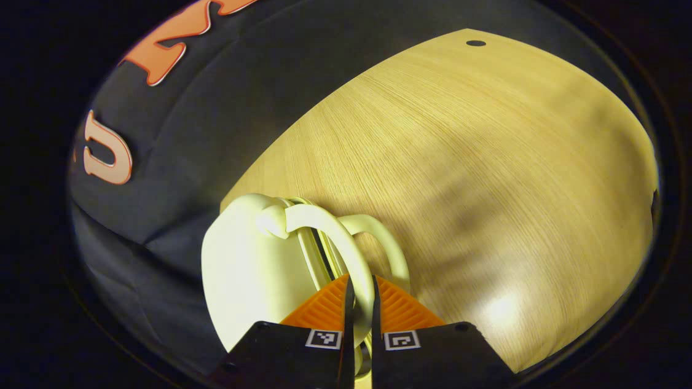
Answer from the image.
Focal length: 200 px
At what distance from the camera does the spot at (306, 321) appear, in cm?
~7.8cm.
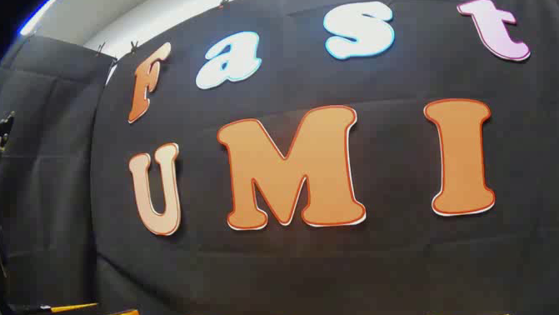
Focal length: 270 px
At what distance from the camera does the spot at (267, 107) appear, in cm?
~67.4cm.
